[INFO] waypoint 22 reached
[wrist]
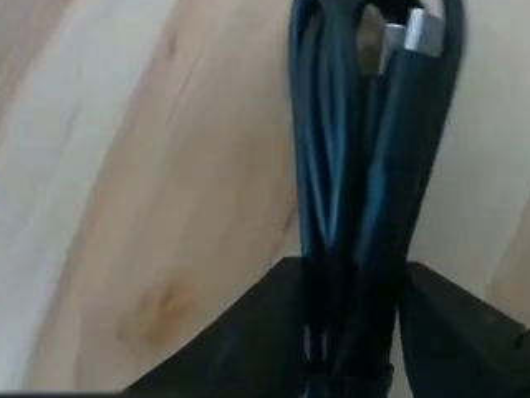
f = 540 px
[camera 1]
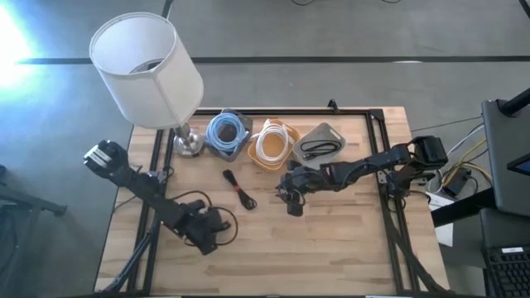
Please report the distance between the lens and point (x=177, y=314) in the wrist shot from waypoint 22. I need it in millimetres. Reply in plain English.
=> From where the picture was taken, point (x=177, y=314) in the wrist shot from waypoint 22 is about 111 mm away.
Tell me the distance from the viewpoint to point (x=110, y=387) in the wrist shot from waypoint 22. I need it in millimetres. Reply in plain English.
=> The photo places point (x=110, y=387) in the wrist shot from waypoint 22 at a depth of 112 mm.
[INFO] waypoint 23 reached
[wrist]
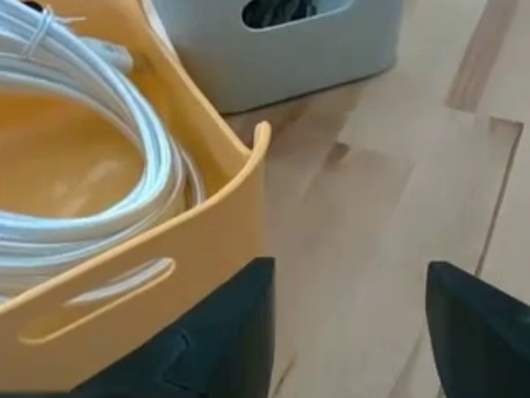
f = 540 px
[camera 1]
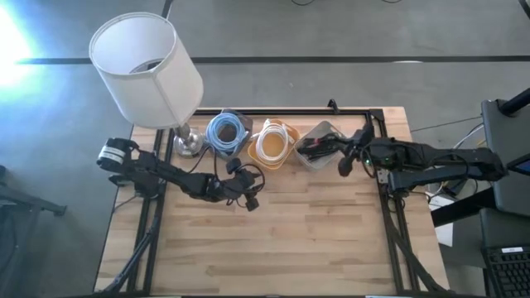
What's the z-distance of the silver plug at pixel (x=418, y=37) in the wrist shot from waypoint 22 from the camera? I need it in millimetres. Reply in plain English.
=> The camera sees the silver plug at pixel (x=418, y=37) in the wrist shot from waypoint 22 at a depth of 89 mm.
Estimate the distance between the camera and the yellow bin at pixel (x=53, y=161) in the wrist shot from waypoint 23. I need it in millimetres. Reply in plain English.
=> The yellow bin at pixel (x=53, y=161) in the wrist shot from waypoint 23 sits 297 mm from the camera.
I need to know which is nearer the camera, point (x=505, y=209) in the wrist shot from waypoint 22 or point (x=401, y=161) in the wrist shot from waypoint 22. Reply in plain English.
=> Comparing point (x=505, y=209) in the wrist shot from waypoint 22 and point (x=401, y=161) in the wrist shot from waypoint 22, the smaller distance from the camera belongs to point (x=401, y=161) in the wrist shot from waypoint 22.
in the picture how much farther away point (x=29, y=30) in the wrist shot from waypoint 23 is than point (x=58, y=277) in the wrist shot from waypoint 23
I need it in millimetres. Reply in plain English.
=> From the viewpoint, point (x=29, y=30) in the wrist shot from waypoint 23 is farther than point (x=58, y=277) in the wrist shot from waypoint 23 by approximately 104 mm.
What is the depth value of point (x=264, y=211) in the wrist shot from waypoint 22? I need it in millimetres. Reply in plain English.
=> Point (x=264, y=211) in the wrist shot from waypoint 22 appears at a camera distance of 109 mm.
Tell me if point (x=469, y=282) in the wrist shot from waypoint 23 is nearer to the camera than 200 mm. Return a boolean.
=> True
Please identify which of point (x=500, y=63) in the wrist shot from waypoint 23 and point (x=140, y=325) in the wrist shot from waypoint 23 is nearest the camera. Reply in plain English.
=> Of point (x=500, y=63) in the wrist shot from waypoint 23 and point (x=140, y=325) in the wrist shot from waypoint 23, the camera is closer to point (x=140, y=325) in the wrist shot from waypoint 23.
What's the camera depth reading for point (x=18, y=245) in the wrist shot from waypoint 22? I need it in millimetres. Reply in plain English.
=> Along the camera's viewing axis, point (x=18, y=245) in the wrist shot from waypoint 22 is 109 mm out.
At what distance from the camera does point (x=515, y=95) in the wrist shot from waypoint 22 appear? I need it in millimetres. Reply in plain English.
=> As far as I can tell, point (x=515, y=95) in the wrist shot from waypoint 22 is 107 mm from the camera.
